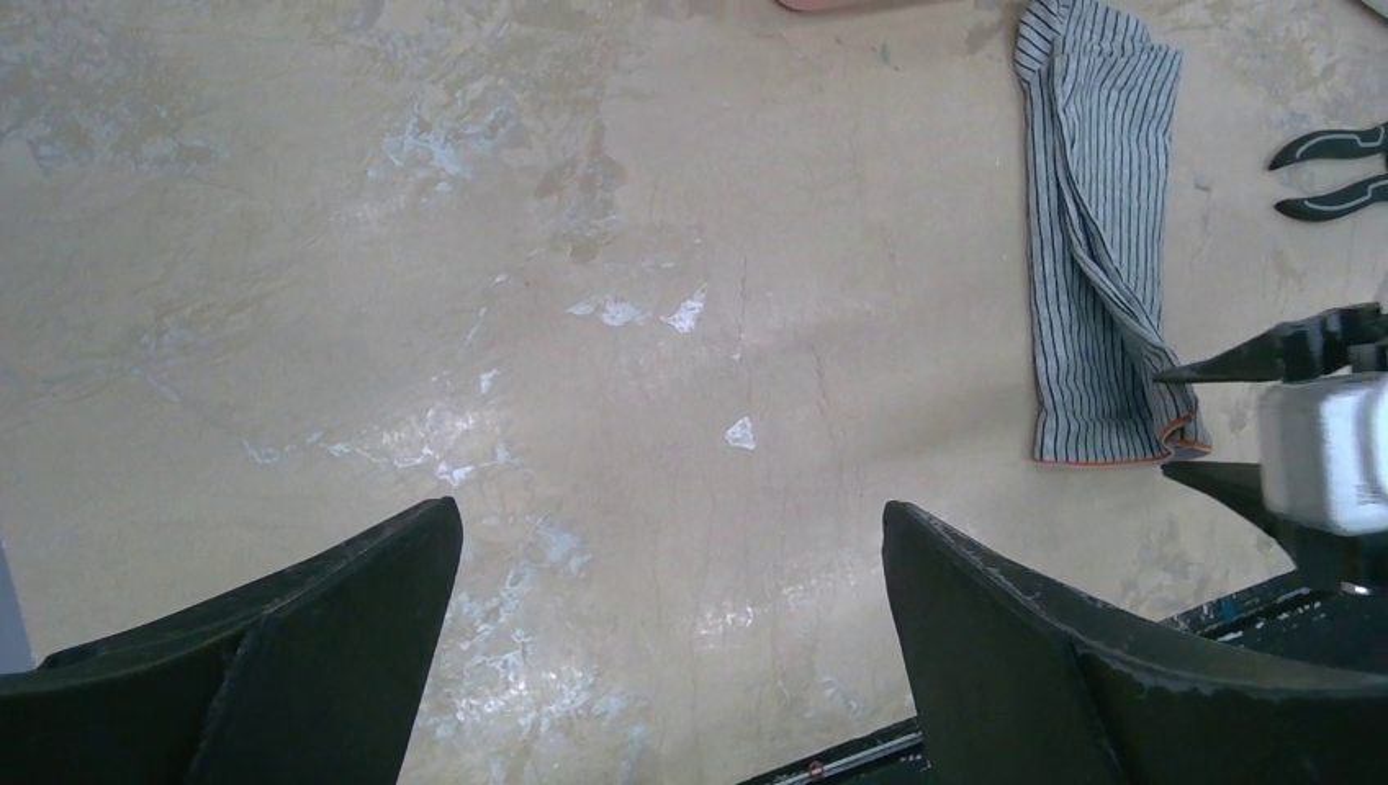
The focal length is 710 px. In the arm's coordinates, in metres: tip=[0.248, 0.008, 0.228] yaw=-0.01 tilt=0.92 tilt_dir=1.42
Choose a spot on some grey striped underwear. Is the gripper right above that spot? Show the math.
Grey striped underwear: at (1095, 72)
Going straight down, the gripper lands at: (607, 473)
Error right in the image ≈ 0.280 m
Error up in the image ≈ 0.236 m
Image right, in the arm's axes = (cos(yaw), sin(yaw)) = (cos(-0.01), sin(-0.01)) = (1.000, -0.010)
Image up, in the arm's axes = (-sin(yaw), cos(yaw)) = (0.010, 1.000)
Move = error right · image right + error up · image up = 0.280 · (1.000, -0.010) + 0.236 · (0.010, 1.000) = (0.282, 0.233) m
New position = tip + move = (0.248, 0.008) + (0.282, 0.233) = (0.530, 0.241) m
Length of the move = √(0.282² + 0.233²) = 0.366 m
Lined up (within 0.02 m)? 0.366 ≥ 0.02, so no
